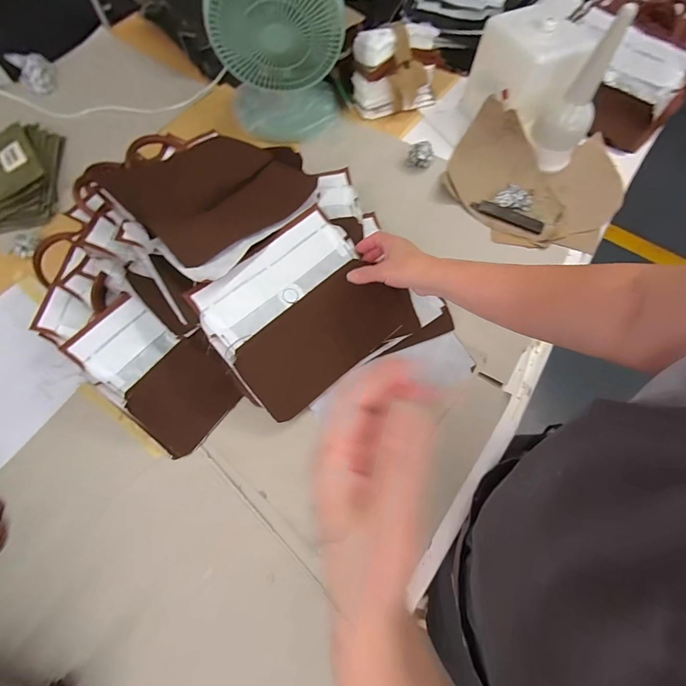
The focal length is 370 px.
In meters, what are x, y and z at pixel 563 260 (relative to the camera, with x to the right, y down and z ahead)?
(0.391, -0.146, 0.649)

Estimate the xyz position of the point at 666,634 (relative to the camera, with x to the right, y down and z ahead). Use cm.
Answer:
(14.3, 12.9, 16.2)

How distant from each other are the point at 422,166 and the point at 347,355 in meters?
0.414

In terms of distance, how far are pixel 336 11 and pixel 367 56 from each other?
0.431ft

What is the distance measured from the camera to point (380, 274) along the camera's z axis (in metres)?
0.483

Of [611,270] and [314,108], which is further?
[314,108]

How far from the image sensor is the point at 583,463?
0.254 meters

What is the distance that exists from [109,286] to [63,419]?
0.216 m

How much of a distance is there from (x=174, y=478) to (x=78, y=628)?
0.627 feet

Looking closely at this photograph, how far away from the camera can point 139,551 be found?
18.76 inches

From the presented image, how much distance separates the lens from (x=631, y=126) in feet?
2.490

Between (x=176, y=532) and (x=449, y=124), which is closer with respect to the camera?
(x=176, y=532)

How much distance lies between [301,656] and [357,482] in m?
0.206

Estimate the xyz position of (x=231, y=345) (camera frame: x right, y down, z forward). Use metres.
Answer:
(-0.149, 0.004, 0.488)

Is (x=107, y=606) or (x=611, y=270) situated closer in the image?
(x=611, y=270)

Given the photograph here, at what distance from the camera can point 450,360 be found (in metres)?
0.569

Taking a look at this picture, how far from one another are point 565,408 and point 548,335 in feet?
1.110

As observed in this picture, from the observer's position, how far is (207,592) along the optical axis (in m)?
0.463

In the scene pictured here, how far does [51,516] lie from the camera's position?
0.502 m

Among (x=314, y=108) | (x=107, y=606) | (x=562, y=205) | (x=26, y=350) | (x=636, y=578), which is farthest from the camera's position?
(x=314, y=108)

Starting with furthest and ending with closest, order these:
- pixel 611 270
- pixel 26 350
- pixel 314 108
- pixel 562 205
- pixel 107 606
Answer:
pixel 314 108 > pixel 562 205 > pixel 26 350 > pixel 107 606 > pixel 611 270

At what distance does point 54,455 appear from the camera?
0.533m

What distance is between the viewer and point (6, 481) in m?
0.519
